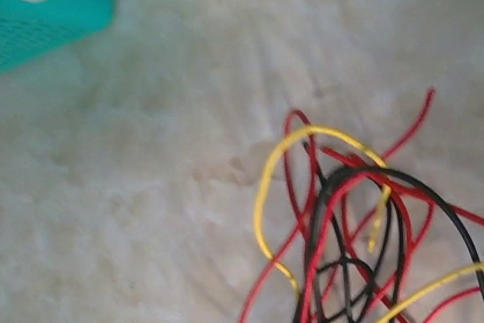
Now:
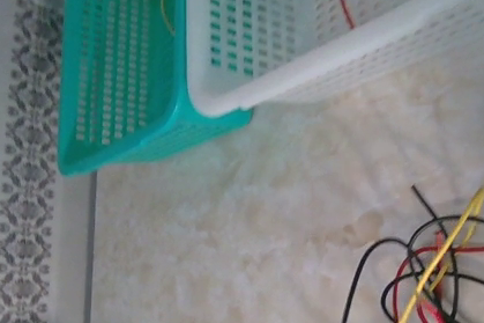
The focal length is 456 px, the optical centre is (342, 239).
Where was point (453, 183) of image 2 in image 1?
[360, 107]
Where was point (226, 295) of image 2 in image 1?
[95, 244]
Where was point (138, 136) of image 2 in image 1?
out of view
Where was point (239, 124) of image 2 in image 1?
[96, 25]
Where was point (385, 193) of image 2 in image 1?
[279, 119]
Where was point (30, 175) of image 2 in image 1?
out of view
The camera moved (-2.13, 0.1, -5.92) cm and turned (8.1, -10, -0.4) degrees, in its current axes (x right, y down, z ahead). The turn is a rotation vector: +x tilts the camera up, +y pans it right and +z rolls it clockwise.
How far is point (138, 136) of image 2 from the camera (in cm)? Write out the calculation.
Match in image 1: out of view, so can't triangulate
Estimated depth ~ 39.7 cm
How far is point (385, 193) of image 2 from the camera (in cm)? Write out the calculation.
Match in image 1: (279, 119)
Lens distortion: small
Without the rotation = (279, 119) rotated by (-8.1, 10, 0.4) degrees = (360, 187)
Parallax in x = 360 - 385 = -25 px
Pixels from centre = 360 - 342 = 18 px
Depth = (focal length * move right - pixels from centre * move ahead) / parallax = (456 * (-2.13) - 18 * (-5.92)) / (-25) = (-971.28 - (-106.56)) / (-25) = -864.72 / (-25) = 34.6 cm
